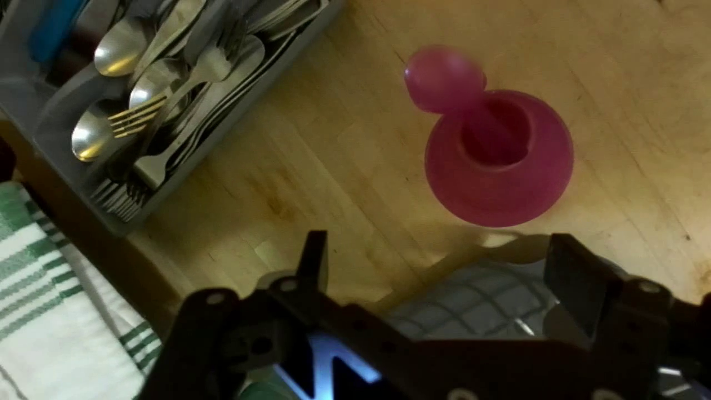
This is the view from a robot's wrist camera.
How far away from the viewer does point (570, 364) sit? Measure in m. 0.087
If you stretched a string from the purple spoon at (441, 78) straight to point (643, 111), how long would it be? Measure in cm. 17.2
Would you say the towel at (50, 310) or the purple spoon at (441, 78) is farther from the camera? towel
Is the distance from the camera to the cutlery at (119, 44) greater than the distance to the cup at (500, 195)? Yes
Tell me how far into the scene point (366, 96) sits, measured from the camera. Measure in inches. 12.3
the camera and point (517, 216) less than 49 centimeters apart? Yes
